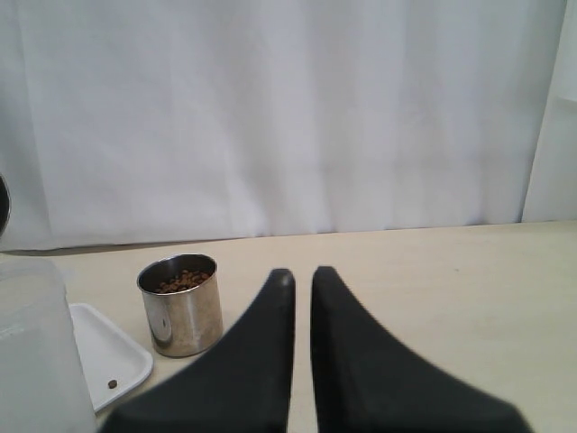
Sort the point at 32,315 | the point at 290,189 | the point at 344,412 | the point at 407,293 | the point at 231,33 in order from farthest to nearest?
the point at 290,189 → the point at 231,33 → the point at 407,293 → the point at 32,315 → the point at 344,412

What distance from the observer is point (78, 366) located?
0.325m

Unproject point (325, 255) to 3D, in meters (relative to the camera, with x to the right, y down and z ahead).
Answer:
(0.058, 0.087, 0.675)

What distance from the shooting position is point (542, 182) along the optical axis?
2.371 feet

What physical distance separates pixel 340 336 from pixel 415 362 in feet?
0.046

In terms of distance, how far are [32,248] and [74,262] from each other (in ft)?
0.384

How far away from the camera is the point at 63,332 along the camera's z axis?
0.302 metres

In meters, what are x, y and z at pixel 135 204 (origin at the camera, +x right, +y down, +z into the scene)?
(-0.250, 0.009, 0.733)

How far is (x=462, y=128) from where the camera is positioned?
0.690 m

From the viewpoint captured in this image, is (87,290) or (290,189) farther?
(290,189)

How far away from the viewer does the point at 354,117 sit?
682mm

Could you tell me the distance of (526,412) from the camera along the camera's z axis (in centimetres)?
38.1

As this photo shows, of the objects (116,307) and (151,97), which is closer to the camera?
(116,307)

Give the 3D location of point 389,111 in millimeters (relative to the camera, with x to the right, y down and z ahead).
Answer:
(155, -133, 679)

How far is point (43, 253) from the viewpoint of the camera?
747mm

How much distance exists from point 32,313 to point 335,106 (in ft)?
1.663

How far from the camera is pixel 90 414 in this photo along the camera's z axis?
0.342 meters

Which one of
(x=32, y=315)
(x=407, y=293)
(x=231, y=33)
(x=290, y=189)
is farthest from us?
(x=290, y=189)

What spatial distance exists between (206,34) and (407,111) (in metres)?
0.317

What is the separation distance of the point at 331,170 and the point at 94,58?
38.9 cm

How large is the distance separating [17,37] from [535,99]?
761mm

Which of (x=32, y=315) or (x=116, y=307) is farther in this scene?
(x=116, y=307)

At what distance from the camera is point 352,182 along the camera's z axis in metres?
0.723
